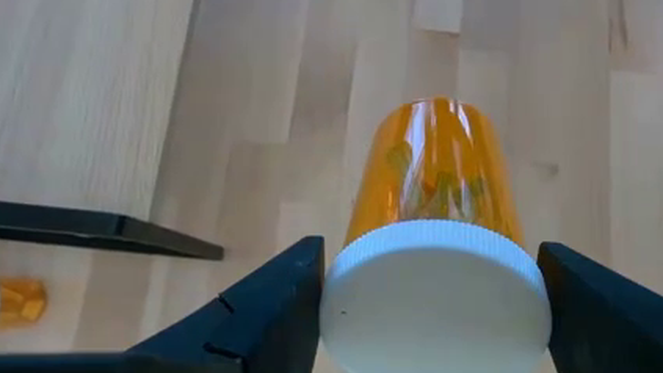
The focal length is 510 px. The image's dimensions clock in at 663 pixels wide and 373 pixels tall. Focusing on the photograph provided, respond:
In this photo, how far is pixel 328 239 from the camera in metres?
0.422

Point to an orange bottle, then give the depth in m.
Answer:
(433,181), 0.110 m

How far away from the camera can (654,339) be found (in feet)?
0.207

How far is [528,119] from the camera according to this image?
436 mm

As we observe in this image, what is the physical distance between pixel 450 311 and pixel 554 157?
1.230 feet

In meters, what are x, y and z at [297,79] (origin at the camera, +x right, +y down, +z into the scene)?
(-0.029, -0.095, 0.453)

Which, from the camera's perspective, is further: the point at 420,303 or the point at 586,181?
the point at 586,181

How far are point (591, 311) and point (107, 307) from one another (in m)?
0.408

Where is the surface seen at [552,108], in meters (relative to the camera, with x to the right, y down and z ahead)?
(0.200, -0.070, 0.437)

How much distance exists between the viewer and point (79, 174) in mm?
288

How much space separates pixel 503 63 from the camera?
1.471 feet

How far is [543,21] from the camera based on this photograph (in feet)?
1.497

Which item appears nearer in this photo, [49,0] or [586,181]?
[49,0]

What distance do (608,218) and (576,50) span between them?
0.159 metres

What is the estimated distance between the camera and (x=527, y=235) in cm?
41.4

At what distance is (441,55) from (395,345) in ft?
1.272

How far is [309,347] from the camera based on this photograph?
0.093 m
